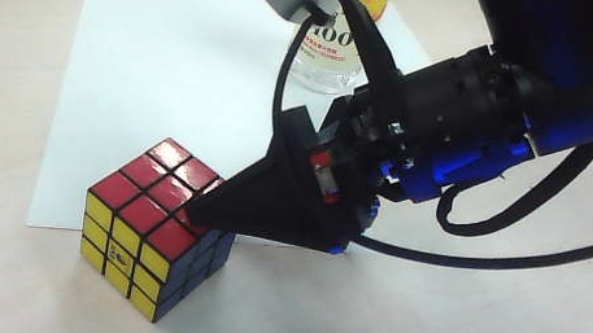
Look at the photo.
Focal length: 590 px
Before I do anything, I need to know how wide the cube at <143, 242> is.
Around 7.9 cm across.
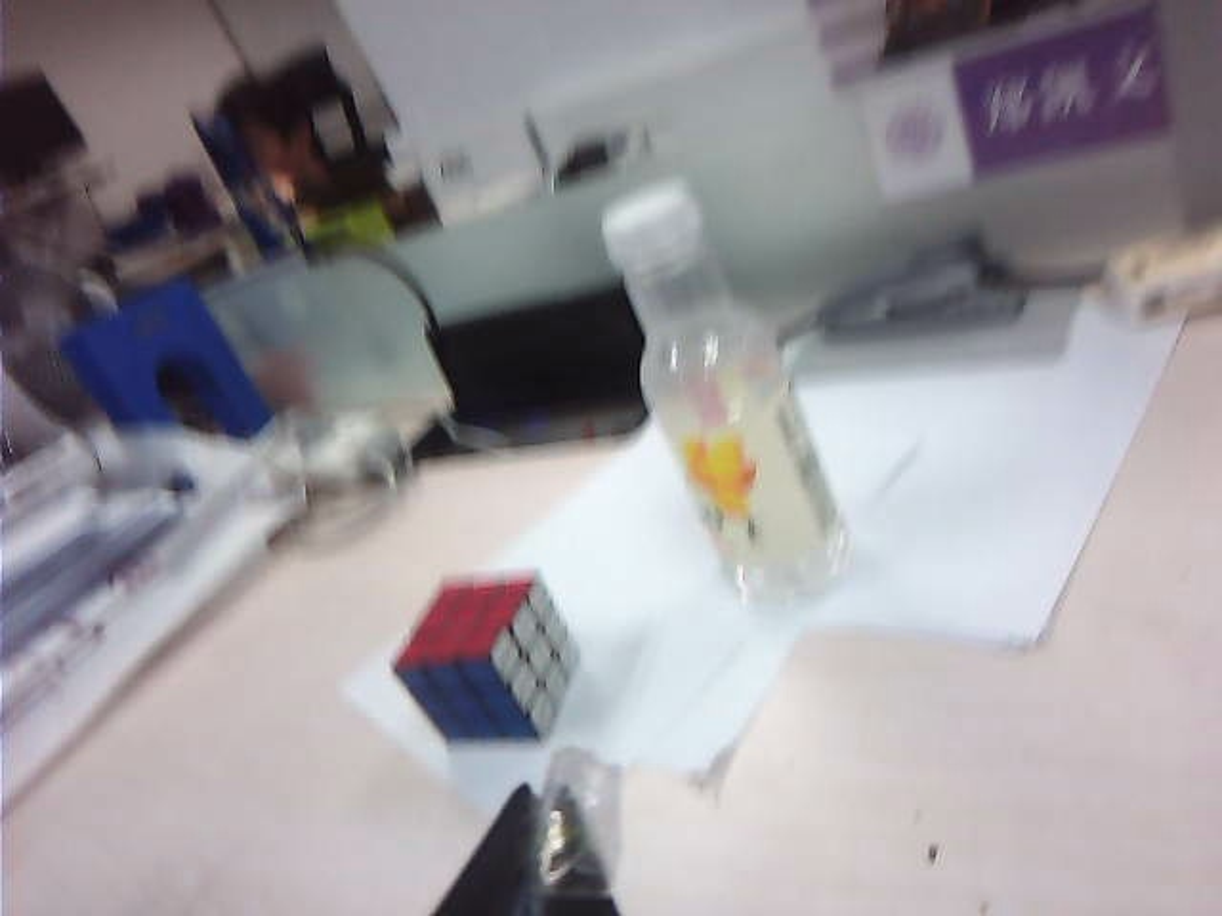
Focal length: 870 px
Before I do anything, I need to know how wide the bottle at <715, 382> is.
Around 6.0 cm across.
